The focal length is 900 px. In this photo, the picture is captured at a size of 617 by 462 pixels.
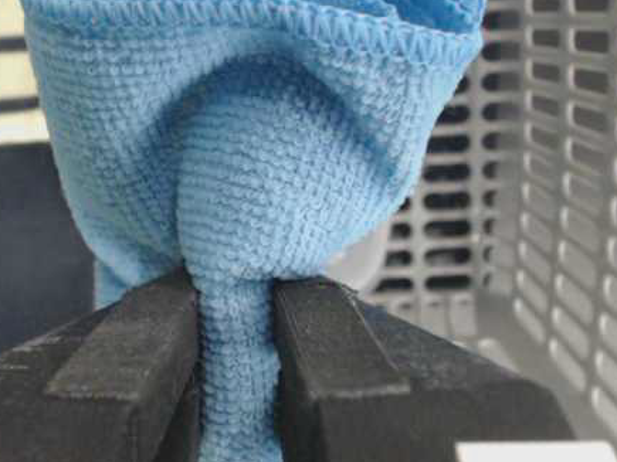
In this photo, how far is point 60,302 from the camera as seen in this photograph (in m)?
0.356

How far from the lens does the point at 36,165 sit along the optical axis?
348 millimetres

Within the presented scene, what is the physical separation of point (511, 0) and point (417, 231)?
122 millimetres

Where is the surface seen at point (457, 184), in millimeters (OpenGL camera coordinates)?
(75, 23, -461)

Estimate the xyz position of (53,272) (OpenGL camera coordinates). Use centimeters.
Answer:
(-10.2, -1.7, -35.5)

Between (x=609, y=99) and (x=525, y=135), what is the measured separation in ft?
0.243

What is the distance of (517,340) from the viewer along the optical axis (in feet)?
1.506

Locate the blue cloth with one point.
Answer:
(247, 116)

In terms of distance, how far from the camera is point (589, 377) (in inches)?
15.69

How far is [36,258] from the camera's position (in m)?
0.353

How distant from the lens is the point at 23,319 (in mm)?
357

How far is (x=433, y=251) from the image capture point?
48.2 centimetres

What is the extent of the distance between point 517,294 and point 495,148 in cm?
7.4

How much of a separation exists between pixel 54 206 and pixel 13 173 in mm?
20

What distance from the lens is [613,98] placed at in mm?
359
